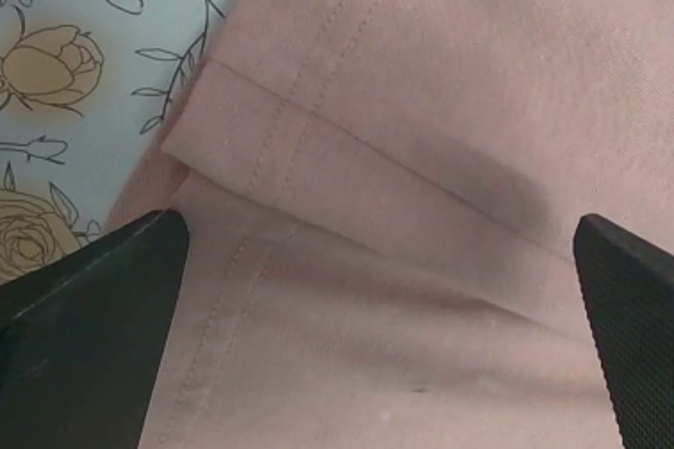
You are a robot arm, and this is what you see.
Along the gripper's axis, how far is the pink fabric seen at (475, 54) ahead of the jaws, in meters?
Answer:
0.03 m.
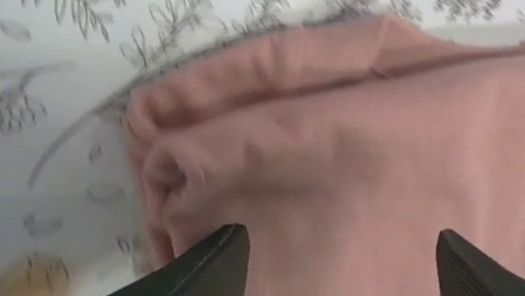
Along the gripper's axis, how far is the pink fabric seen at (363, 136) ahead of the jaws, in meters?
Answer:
0.03 m.
